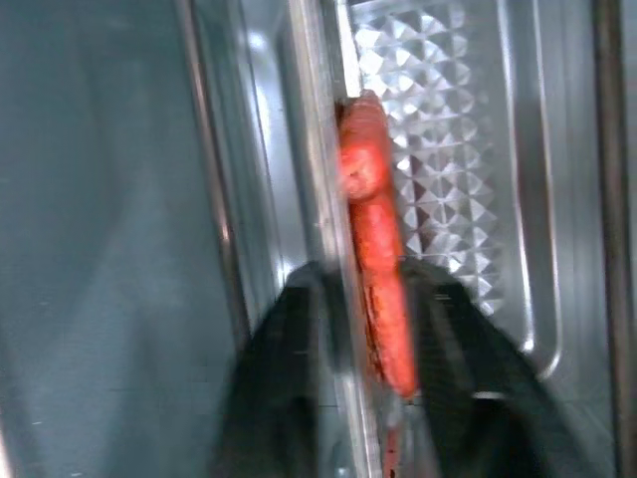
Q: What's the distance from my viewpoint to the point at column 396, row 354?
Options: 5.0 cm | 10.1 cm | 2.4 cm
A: 10.1 cm
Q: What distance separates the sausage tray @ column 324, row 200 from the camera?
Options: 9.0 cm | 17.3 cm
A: 9.0 cm
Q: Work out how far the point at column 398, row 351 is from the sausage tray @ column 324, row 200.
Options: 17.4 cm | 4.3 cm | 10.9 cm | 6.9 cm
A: 4.3 cm
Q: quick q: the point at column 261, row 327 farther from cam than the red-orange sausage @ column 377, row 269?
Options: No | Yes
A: No
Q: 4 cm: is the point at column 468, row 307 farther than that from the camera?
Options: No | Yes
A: Yes
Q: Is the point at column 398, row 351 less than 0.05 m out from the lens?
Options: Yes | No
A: No
